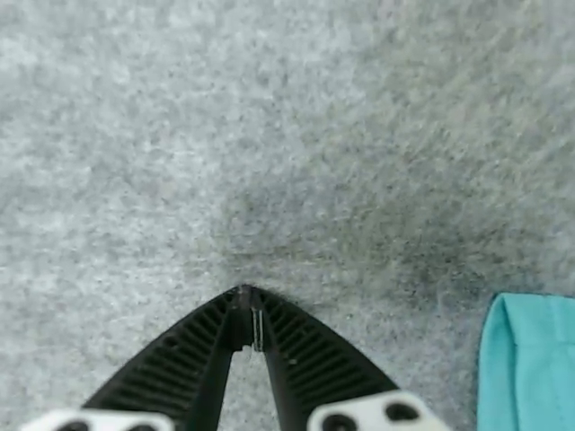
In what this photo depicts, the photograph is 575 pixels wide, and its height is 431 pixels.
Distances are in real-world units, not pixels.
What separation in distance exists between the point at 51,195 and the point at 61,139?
0.052 ft

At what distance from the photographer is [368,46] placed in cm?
9.6

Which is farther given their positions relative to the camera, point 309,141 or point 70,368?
point 70,368

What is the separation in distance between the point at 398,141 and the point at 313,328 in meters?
0.051

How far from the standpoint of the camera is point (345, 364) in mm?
89

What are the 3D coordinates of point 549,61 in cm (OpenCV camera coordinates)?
(6.4, -3.5, 9.6)

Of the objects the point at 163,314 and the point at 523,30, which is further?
the point at 163,314

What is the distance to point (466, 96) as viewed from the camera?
0.100 metres

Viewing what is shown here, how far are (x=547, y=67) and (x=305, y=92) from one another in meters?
0.057

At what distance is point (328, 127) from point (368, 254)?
3.7 cm

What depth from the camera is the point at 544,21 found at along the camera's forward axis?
0.307ft

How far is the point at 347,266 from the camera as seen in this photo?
0.116 m

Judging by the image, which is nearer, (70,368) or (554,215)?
(554,215)

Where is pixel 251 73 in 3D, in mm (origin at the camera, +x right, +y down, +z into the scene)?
(-6, -33, 98)

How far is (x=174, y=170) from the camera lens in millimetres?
107

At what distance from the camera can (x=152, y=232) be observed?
11.3 cm

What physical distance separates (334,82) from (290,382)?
69mm

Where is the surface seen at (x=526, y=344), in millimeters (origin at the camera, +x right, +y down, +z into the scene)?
(70, 38, 116)

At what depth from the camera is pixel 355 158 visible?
105mm

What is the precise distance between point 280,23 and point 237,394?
4.36 inches

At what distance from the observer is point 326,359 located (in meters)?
0.090
